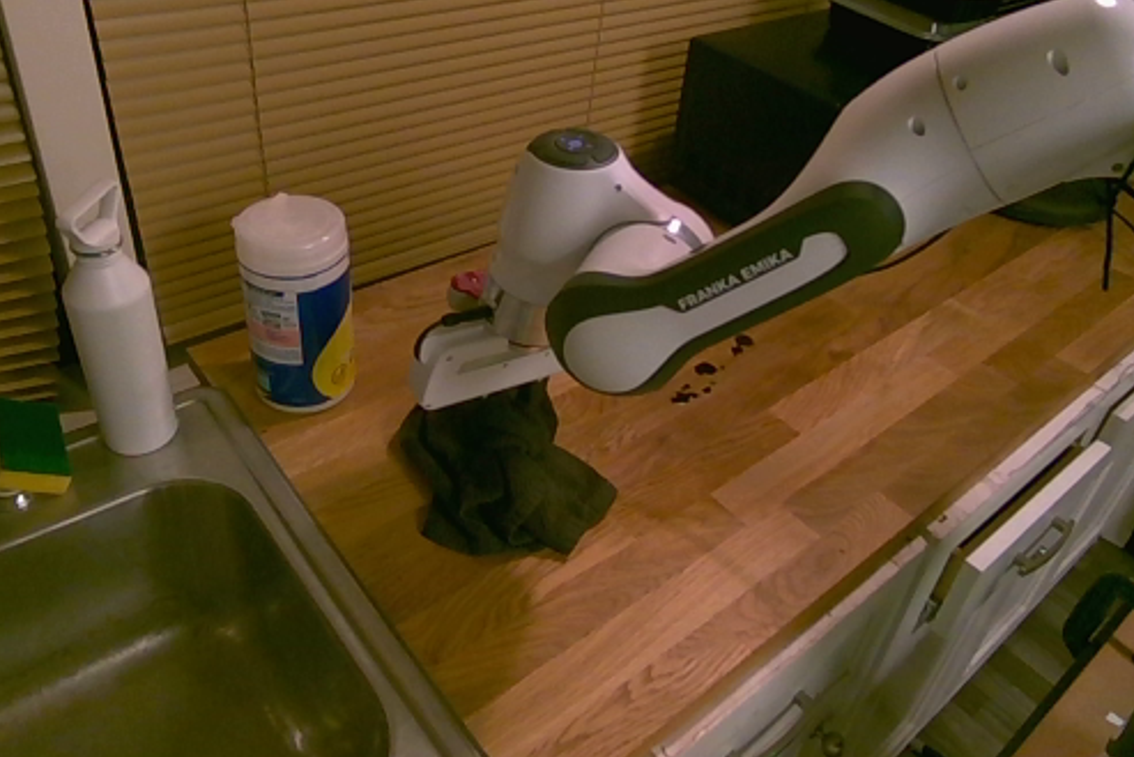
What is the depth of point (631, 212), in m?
0.70
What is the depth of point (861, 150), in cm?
56.6
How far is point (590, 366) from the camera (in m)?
0.64
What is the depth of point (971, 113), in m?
0.54
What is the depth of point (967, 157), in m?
0.54
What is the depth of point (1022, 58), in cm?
52.2
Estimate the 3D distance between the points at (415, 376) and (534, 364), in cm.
11.1
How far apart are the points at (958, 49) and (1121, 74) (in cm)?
8.9
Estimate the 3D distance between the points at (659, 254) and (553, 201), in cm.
8.9
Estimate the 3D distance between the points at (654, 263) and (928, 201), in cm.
19.0
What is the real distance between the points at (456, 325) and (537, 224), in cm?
12.2
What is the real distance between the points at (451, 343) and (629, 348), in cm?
19.3
